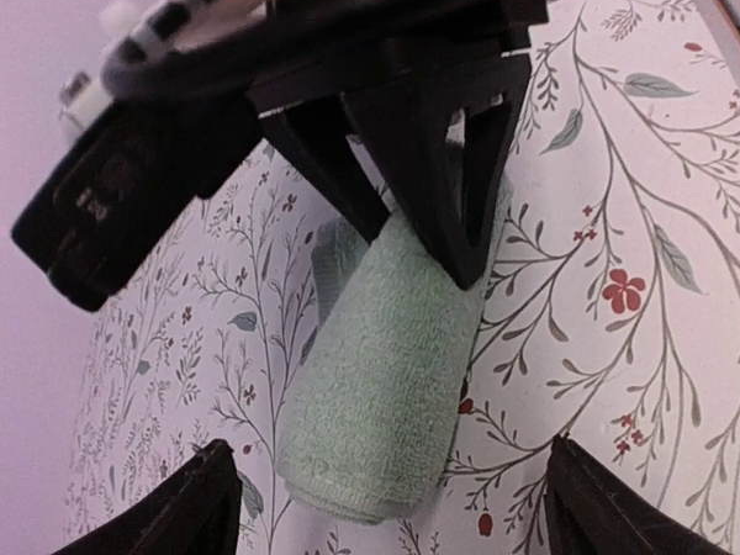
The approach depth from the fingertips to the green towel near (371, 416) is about 0.019 m.
